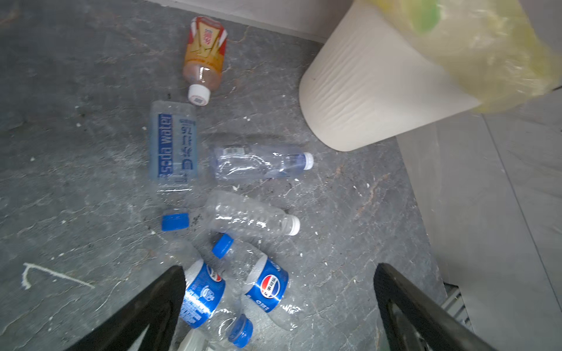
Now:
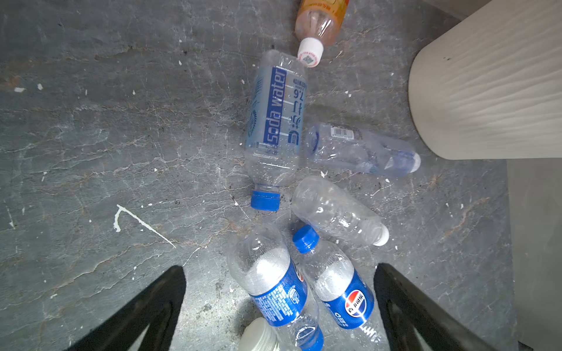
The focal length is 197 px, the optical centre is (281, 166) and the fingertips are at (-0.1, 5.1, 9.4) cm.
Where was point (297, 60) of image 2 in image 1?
[184, 103]
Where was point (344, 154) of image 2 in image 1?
[242, 168]
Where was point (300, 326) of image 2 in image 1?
[222, 320]
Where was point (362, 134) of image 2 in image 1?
[252, 149]
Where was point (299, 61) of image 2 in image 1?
[187, 103]
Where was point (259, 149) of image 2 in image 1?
[159, 181]
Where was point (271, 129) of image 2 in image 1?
[164, 162]
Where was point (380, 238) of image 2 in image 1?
[291, 228]
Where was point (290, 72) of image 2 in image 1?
[175, 114]
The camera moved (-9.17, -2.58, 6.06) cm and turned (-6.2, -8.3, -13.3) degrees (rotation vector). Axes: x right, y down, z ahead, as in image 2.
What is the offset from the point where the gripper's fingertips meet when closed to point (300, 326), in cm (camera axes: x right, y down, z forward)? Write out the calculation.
Match in image 1: (222, 320)
Lens distortion: small
With the camera's turn undone = (222, 320) rotated by (6.2, 8.3, 13.3) degrees = (227, 271)
Shift in x = 227 − 300 = -73 px
Pixels from centre = 227 − 281 = -54 px
Depth = (focal length × move right − pixels from centre × move ahead) ÷ shift = (197 × (-9.17) − (-54) × 6.06) ÷ (-73) = (-1806.49 − (-327.24)) ÷ (-73) = -1479.25 ÷ (-73) = 20.3 cm
Right of the camera ≈ 2.0 cm
Down from the camera ≈ 15.5 cm
Offset = (right, down, depth) − fingertips = (2.0, 15.5, 20.3) − (-0.1, 5.1, 9.4) = (2.1, 10.4, 10.9) cm
If I closed now, would that point be between the fingertips? no
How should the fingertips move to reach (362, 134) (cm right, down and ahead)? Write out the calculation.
Match in image 1: (252, 149)
Lens distortion: small
With the camera's turn undone = (252, 149) rotated by (6.2, 8.3, 13.3) degrees = (287, 125)
Shift in x = 287 − 362 = -75 px
Pixels from centre = 287 − 281 = 6 px
Depth = (focal length × move right − pixels from centre × move ahead) ÷ shift = (197 × (-9.17) − 6 × 6.06) ÷ (-75) = (-1806.49 − 36.36) ÷ (-75) = -1842.85 ÷ (-75) = 24.6 cm
Right of the camera ≈ 10.3 cm
Down from the camera ≈ -3.7 cm
Offset = (right, down, depth) − fingertips = (10.3, -3.7, 24.6) − (-0.1, 5.1, 9.4) = (10.4, -8.8, 15.2) cm
If I closed now, would that point be between the fingertips? no
